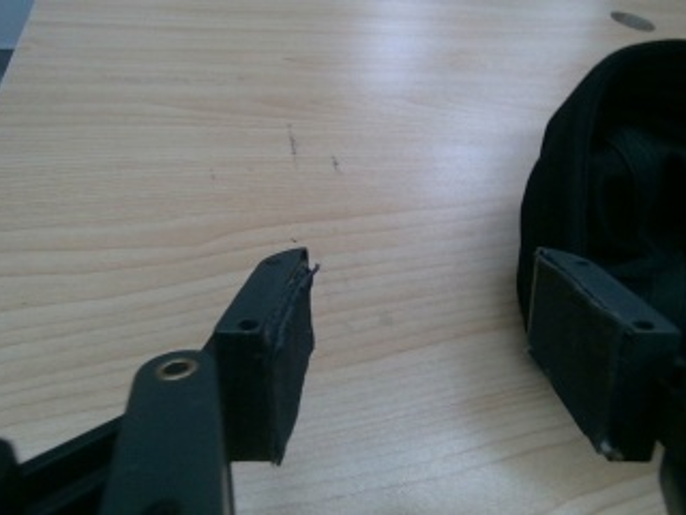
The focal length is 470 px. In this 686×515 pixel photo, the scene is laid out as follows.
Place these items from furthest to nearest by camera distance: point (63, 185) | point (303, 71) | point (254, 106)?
point (303, 71)
point (254, 106)
point (63, 185)

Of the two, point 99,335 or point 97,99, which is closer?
point 99,335

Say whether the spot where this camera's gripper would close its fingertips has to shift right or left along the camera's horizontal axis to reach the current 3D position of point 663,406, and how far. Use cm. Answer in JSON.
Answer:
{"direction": "right", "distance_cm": 3.2}

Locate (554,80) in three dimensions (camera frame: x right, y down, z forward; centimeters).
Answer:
(16.6, -13.9, 35.4)

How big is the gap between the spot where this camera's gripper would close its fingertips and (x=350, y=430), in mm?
70

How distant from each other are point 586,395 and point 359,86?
0.273 metres

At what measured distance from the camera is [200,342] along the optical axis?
17.5 centimetres

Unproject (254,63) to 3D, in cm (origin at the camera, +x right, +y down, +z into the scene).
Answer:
(-5.9, -13.1, 31.7)

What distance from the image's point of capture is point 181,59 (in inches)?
12.23

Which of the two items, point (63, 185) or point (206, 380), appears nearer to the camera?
point (206, 380)

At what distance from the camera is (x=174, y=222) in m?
0.214

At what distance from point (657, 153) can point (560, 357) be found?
0.161 metres

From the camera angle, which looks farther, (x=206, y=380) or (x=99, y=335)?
(x=99, y=335)

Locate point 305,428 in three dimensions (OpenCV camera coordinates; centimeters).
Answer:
(-1.2, 5.7, 15.7)

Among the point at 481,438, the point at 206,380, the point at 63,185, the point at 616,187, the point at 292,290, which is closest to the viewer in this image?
the point at 206,380

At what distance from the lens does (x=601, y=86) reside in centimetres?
17.1

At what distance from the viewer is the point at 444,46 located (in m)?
0.372

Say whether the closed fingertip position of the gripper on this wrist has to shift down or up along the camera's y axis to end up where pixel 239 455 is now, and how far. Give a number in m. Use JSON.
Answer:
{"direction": "down", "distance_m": 0.024}

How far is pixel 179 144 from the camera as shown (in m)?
0.251

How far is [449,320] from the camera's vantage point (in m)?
0.192

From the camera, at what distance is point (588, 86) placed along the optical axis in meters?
0.171

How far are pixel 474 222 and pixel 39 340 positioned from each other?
19.2 centimetres

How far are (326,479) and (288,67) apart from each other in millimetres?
264

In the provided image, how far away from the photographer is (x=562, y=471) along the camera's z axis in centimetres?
15.4

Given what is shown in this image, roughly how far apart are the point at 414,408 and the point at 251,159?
15.4cm

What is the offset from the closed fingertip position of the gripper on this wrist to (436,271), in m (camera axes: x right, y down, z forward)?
(0.025, -0.001, 0.097)

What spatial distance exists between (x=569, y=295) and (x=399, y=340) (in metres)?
0.103
